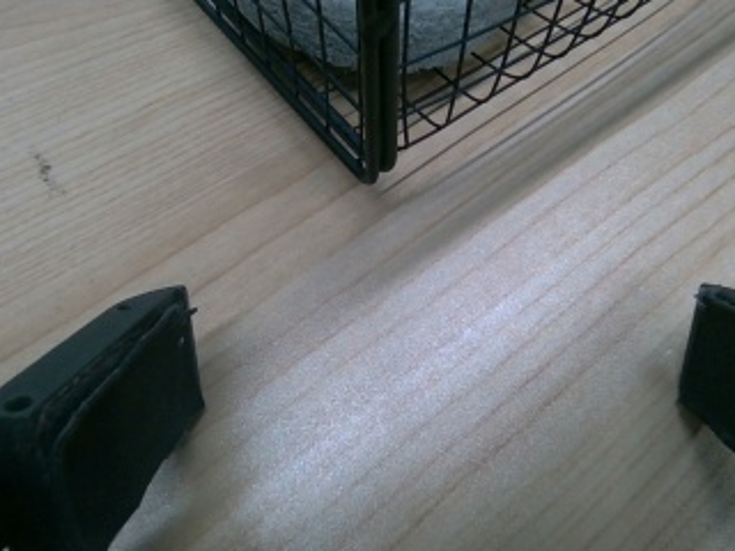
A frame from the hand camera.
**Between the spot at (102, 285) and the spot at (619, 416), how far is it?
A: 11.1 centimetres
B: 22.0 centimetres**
A: 11.1 centimetres

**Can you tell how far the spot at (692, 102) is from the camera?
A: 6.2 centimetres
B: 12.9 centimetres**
B: 12.9 centimetres

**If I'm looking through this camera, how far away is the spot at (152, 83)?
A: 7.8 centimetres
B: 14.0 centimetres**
B: 14.0 centimetres

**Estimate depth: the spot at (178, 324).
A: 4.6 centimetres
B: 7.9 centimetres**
B: 7.9 centimetres

